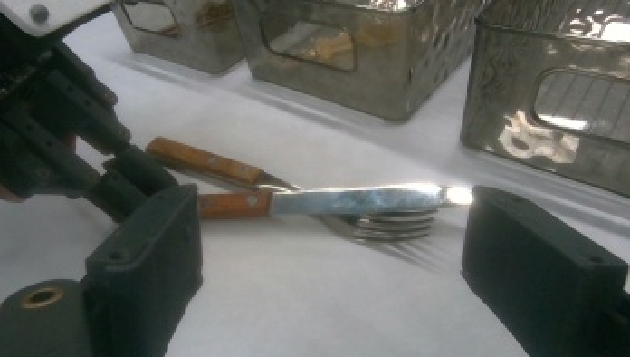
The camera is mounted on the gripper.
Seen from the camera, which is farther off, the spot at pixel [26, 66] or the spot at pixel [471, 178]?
The spot at pixel [471, 178]

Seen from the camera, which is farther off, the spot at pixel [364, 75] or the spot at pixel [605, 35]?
The spot at pixel [605, 35]

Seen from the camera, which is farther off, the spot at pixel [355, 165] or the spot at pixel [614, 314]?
The spot at pixel [355, 165]

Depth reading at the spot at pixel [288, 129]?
About 11.1 in

